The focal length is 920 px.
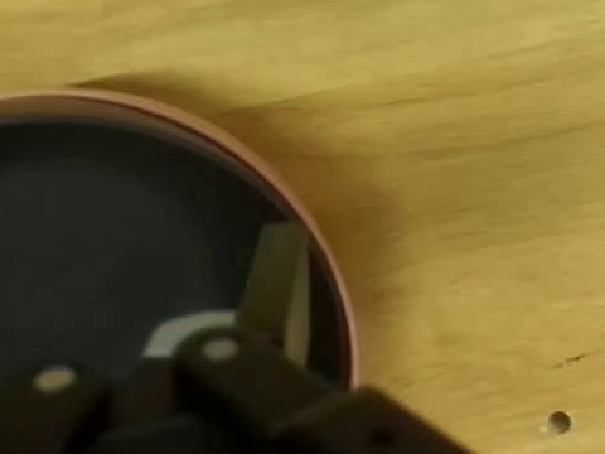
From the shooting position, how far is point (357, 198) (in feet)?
1.091

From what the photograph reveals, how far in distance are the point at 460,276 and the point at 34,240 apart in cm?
15.0

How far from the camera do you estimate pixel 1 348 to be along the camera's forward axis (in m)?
0.341

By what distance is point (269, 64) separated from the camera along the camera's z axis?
0.320m

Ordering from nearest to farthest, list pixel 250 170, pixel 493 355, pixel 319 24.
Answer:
pixel 250 170, pixel 319 24, pixel 493 355

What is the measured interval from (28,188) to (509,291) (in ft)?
0.567

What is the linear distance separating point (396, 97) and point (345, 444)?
0.239 m

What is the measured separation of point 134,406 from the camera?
11.6 centimetres

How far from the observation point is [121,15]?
0.319 m

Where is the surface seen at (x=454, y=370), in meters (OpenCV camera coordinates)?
(0.058, 0.054, 0.351)

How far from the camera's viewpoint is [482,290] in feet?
1.115

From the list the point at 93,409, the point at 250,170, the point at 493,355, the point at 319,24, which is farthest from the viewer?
the point at 493,355

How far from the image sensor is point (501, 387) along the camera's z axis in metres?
0.352

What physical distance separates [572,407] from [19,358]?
0.673 feet

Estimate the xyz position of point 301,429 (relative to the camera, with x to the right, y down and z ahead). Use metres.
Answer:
(0.000, 0.020, 0.095)

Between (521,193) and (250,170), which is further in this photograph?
(521,193)

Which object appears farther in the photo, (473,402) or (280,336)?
(473,402)

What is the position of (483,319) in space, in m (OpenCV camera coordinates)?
(0.068, 0.034, 0.344)

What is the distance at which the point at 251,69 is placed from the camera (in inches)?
12.62

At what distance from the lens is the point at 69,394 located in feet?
0.358

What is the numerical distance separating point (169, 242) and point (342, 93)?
79 mm

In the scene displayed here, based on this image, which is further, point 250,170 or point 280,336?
point 250,170

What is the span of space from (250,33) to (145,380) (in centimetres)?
21.4
